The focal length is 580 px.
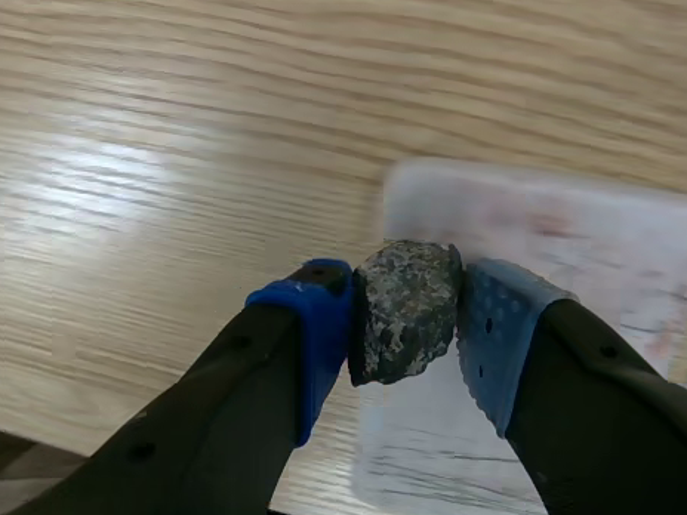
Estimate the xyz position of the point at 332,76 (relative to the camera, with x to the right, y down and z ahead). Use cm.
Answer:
(-0.2, -3.4, 11.2)

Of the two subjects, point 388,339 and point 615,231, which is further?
point 388,339

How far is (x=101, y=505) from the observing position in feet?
0.219

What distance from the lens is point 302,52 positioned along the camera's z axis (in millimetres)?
111

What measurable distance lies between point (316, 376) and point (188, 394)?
38 millimetres

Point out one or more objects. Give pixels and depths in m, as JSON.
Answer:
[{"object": "speckled grey mineral chunk", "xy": [406, 295], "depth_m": 0.122}]

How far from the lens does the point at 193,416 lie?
0.082m

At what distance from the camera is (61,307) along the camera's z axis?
0.522ft

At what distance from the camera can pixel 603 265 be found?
104 millimetres

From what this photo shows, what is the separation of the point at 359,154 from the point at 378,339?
3.9 cm

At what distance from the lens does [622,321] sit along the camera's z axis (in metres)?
0.107

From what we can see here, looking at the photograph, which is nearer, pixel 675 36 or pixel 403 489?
pixel 675 36

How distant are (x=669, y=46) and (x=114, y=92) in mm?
106

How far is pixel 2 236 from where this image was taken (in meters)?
0.152

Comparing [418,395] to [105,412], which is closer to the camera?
[418,395]

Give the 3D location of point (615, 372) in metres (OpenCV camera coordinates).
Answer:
(0.043, 0.018, 0.091)

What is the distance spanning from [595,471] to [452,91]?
71 millimetres

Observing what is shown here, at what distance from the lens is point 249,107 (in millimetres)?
118
